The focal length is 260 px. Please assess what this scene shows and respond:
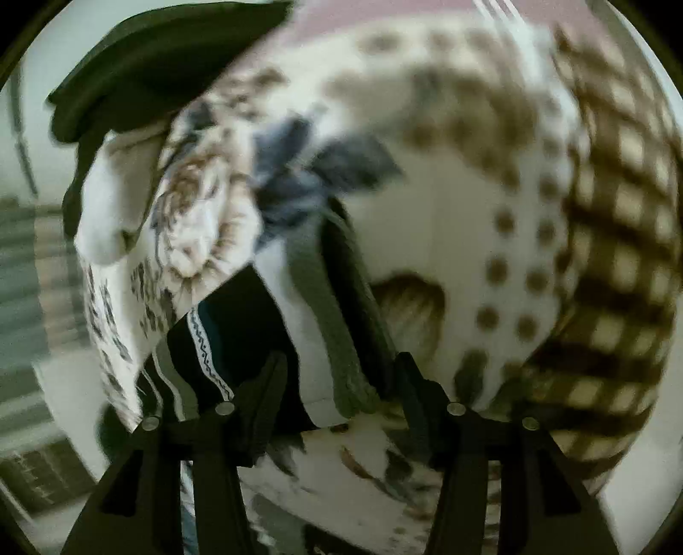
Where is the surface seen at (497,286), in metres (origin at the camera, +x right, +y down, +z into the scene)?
(0.069, -0.001, 0.102)

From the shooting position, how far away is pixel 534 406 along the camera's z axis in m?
0.09

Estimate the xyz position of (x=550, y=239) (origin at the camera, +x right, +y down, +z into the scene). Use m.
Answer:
(0.091, -0.022, 0.087)

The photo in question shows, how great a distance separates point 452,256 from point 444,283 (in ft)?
0.04

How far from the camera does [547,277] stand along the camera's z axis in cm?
9.0

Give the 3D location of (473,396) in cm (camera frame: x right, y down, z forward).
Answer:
(6.5, 5.5, 11.1)

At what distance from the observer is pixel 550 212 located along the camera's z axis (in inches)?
3.34

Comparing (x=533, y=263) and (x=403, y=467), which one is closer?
(x=533, y=263)

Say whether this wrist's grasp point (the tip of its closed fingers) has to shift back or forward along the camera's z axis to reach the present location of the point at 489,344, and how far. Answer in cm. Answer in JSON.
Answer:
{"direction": "back", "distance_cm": 2.3}

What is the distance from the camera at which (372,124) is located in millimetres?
116

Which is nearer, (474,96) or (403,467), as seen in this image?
(474,96)

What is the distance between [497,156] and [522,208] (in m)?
0.03

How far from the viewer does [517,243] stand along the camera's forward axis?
95mm

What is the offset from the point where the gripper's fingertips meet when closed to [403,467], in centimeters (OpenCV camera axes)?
(3.7, 7.8, 0.5)

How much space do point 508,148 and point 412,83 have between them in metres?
0.06

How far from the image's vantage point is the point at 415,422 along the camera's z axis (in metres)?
0.08

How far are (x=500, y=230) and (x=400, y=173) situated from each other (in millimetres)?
53

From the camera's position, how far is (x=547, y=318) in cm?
9.1

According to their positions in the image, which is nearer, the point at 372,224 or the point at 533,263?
the point at 533,263

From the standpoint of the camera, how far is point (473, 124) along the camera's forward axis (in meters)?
0.09

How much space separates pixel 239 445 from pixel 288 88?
7.67 inches

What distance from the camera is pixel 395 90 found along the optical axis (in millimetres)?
107

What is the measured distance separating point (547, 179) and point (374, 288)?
102 mm

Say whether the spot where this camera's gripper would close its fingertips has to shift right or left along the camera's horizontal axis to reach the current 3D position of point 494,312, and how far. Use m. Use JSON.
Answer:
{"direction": "right", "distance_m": 0.067}

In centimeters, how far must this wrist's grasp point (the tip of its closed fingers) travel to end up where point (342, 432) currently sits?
6.1
